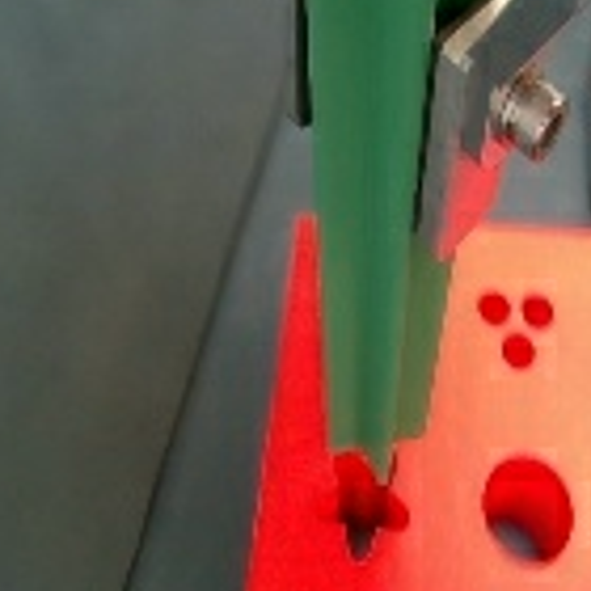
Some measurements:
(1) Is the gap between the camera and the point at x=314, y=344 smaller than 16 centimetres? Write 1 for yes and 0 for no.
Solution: 0
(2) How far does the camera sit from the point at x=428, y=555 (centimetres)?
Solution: Around 25.4 centimetres.
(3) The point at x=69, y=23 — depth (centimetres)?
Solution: Around 34.8 centimetres.
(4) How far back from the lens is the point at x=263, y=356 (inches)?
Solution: Around 14.3 inches.
